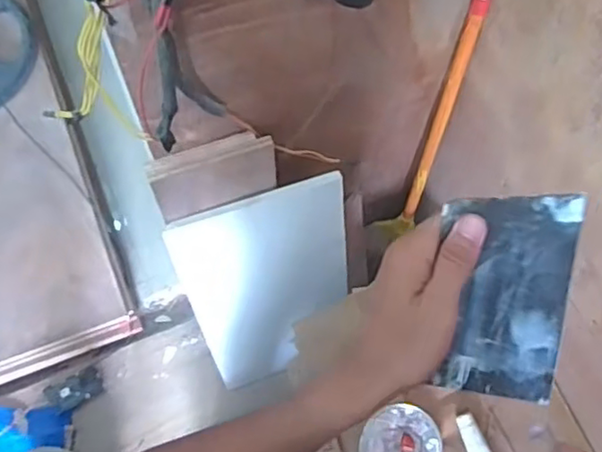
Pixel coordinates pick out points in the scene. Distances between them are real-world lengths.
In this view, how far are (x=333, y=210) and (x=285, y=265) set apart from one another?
15.7cm

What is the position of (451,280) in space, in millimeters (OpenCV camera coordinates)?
(89, 32, 363)

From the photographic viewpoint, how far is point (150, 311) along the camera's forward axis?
1689 millimetres

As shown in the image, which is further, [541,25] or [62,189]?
[62,189]

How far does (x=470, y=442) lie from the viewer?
1166 mm

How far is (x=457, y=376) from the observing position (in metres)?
0.398

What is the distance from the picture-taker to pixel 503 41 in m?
0.978

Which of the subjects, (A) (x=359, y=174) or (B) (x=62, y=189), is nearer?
(A) (x=359, y=174)

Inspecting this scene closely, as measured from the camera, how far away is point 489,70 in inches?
40.95

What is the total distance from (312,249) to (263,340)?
0.247 m

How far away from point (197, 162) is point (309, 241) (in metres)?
0.270

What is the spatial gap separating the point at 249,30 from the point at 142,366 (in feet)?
3.315

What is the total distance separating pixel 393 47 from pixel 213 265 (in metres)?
0.516

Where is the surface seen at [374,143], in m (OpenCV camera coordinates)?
(0.160, -0.176, 1.342)

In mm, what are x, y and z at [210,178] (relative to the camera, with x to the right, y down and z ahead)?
(-145, -77, 1063)

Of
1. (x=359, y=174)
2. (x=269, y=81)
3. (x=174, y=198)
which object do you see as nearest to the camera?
(x=269, y=81)

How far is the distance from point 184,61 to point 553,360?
617 mm

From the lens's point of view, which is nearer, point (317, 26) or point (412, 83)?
point (317, 26)

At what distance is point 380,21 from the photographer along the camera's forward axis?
0.938 m

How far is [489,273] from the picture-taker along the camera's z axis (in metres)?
0.388

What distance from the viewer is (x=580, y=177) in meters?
0.897

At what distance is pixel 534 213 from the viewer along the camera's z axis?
0.383 meters

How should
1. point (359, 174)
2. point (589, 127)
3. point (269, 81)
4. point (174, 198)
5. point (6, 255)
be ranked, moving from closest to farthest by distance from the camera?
point (589, 127) → point (269, 81) → point (174, 198) → point (359, 174) → point (6, 255)
